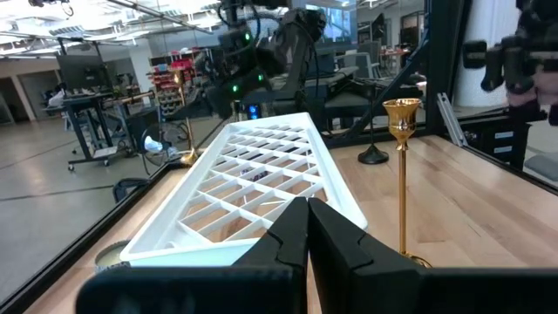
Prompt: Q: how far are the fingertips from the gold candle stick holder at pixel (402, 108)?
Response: Around 179 millimeters

